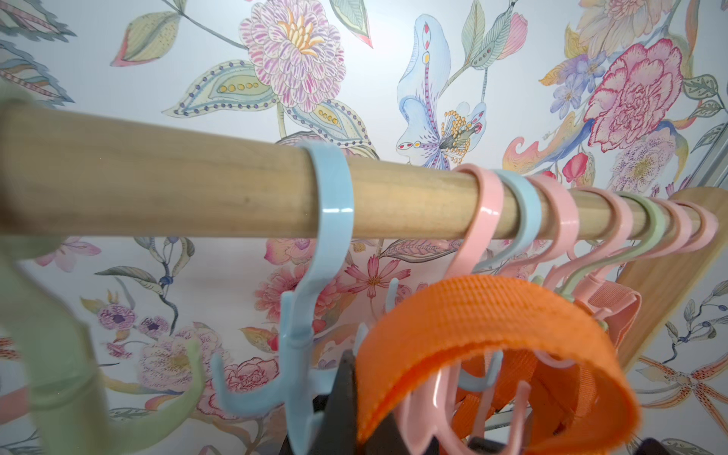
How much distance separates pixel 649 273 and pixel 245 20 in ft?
1.509

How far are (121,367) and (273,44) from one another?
0.425 metres

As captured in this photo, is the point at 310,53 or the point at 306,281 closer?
the point at 306,281

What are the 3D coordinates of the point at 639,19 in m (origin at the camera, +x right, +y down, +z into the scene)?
(0.365, -0.247, 0.332)

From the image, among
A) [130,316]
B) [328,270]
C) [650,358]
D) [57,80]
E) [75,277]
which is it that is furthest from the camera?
[650,358]

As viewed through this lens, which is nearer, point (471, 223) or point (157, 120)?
point (471, 223)

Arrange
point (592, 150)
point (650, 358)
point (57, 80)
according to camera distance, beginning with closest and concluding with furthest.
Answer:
1. point (57, 80)
2. point (592, 150)
3. point (650, 358)

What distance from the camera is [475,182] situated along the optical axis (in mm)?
105

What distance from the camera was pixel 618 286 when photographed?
0.245 meters

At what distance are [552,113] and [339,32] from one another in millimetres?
311

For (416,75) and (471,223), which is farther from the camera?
(416,75)

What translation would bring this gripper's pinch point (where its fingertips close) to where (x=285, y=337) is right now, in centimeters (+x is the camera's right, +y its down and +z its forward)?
(-3.0, -0.8, 0.5)

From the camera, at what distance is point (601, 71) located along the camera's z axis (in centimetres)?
35.0

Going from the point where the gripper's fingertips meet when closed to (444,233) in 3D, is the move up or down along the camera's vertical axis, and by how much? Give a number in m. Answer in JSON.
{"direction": "up", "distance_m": 0.046}

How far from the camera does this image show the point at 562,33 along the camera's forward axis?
31.6cm

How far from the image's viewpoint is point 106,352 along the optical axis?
325 mm

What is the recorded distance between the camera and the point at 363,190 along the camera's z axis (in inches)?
3.17

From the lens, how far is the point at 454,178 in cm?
10.1

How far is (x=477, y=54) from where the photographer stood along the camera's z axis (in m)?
0.302

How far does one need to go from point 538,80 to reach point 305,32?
30.0cm

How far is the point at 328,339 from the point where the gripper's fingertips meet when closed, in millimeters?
359

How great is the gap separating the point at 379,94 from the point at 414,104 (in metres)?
0.046

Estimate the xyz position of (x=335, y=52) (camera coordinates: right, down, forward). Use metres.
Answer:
(-0.026, -0.163, 0.263)

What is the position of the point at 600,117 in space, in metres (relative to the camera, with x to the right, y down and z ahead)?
(0.359, -0.146, 0.381)

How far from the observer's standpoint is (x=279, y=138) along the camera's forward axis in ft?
0.921

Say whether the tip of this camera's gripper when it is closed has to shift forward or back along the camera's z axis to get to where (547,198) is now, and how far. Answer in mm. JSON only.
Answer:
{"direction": "forward", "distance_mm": 25}

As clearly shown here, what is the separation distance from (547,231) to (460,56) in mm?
257
